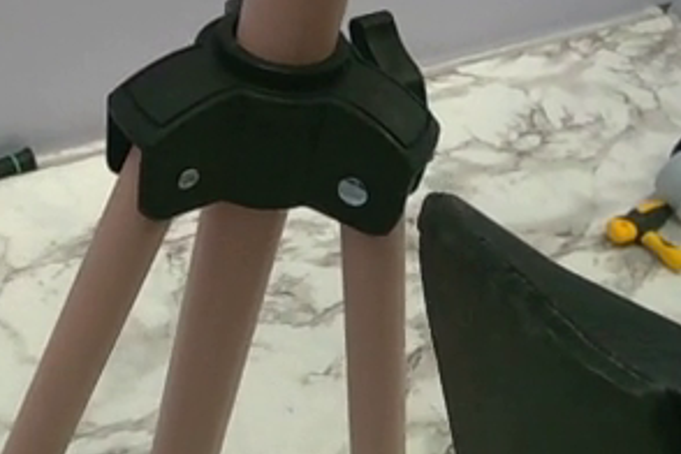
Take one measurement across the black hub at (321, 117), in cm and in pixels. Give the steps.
Actual span ≈ 6.3 cm
Edges: (107, 102), (440, 126)
Apparent span = sqrt((440 - 107)^2 + (126 - 102)^2) = 334 px
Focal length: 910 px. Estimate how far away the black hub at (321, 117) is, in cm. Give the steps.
Distance = focal length * actual span / apparent span = 910 * 6.3 / 334 = 17.2 cm
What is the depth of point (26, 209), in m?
0.579
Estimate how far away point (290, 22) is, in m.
0.163
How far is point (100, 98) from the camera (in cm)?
63.9
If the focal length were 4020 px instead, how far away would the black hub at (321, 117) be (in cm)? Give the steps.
Distance = focal length * actual span / apparent span = 4020 * 6.3 / 334 = 75.8 cm
